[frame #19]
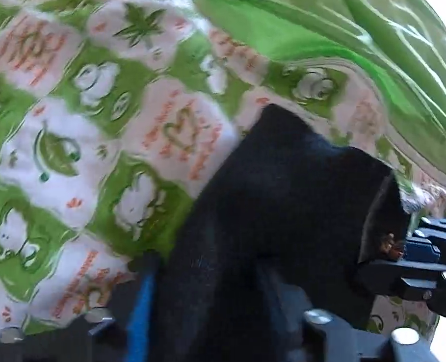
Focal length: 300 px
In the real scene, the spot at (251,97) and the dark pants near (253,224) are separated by 6.9 cm, point to point.
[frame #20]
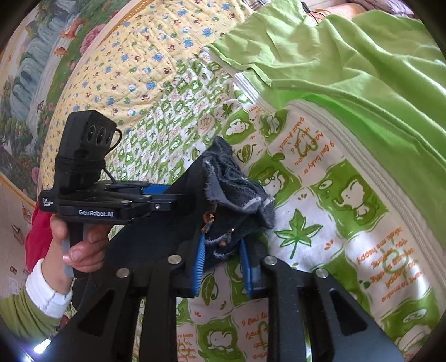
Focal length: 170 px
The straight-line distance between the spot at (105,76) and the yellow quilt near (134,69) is 11.4 cm.
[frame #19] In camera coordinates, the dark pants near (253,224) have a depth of 11.5 cm.
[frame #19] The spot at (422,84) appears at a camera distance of 20.3 cm.
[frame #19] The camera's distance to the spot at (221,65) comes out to 14.9 cm.
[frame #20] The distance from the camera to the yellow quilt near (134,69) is 44.2 cm.
